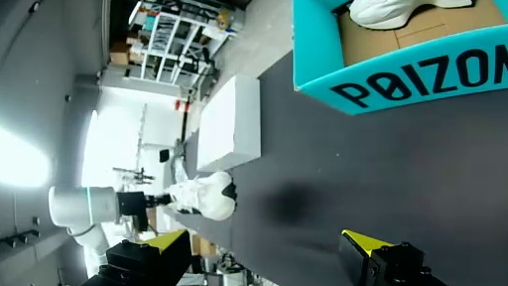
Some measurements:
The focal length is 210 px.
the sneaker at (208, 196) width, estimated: 9 cm
